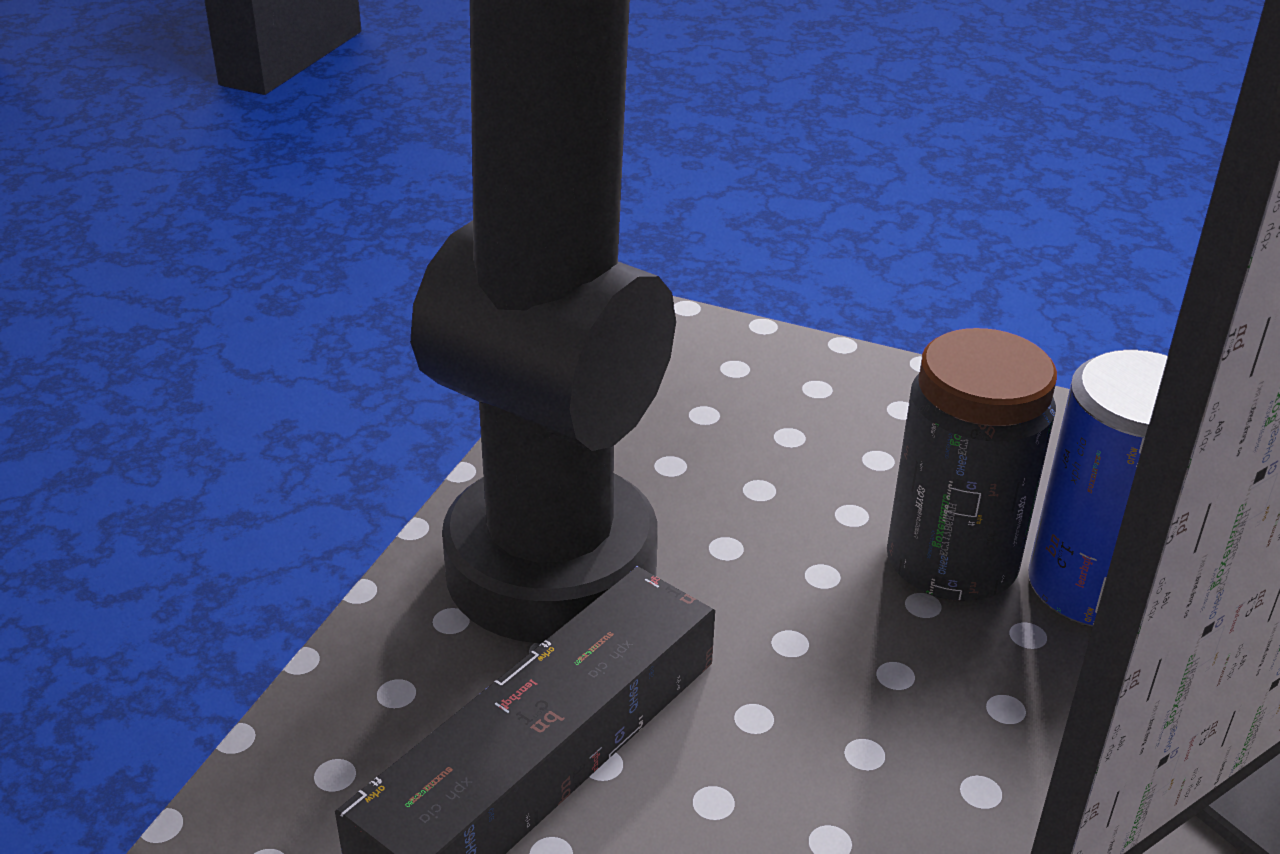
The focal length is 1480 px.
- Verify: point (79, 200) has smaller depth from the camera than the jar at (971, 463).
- No.
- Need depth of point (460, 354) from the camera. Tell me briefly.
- About 0.629 meters.
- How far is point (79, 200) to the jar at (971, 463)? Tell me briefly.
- About 2.111 meters.
